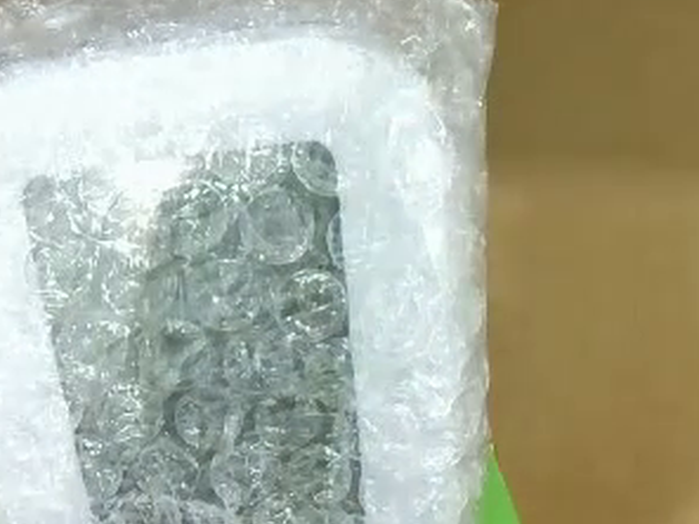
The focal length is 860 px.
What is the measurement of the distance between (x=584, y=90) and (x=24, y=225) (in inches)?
5.55

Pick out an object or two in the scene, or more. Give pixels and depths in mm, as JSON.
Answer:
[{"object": "wrapped clock", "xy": [213, 390], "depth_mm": 104}]

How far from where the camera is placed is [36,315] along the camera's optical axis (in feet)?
0.324

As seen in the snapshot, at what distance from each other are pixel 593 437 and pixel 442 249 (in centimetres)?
14.3

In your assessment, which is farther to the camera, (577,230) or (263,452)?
(577,230)

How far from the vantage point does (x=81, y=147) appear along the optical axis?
0.094m

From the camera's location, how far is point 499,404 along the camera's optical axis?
0.740 ft

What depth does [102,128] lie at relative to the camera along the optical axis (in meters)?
0.094

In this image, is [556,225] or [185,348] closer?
[185,348]

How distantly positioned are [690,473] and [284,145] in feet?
0.591

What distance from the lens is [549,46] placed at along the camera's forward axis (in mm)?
193

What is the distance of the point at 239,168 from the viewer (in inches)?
3.80

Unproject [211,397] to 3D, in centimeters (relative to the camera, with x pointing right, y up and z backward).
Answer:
(-1.7, -1.7, -10.5)

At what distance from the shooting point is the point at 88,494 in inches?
4.19

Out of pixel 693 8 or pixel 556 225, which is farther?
pixel 556 225

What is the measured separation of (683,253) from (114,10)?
15.6 centimetres

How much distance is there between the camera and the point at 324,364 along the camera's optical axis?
105 millimetres

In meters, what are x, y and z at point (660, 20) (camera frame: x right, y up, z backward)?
(0.073, 0.055, -0.186)
